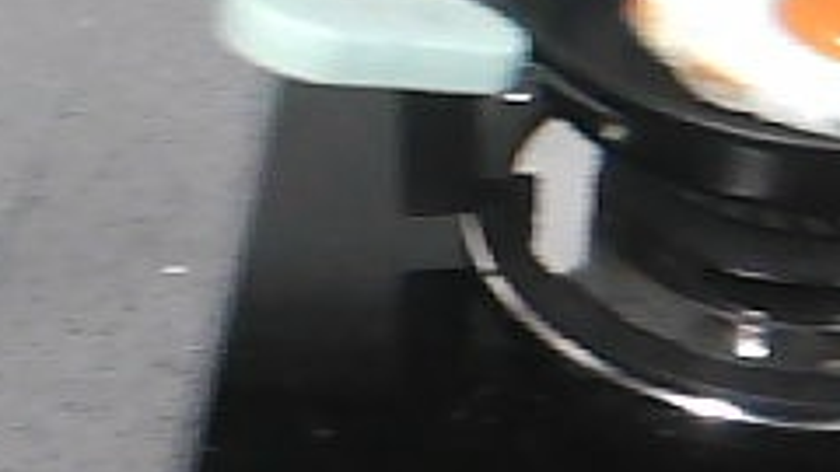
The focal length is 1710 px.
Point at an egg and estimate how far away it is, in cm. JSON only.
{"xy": [792, 19], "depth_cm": 41.6}
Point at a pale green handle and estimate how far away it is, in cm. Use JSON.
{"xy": [341, 33], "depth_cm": 31.9}
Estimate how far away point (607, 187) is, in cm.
44.3
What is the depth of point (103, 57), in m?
0.525
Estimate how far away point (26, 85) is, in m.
0.509
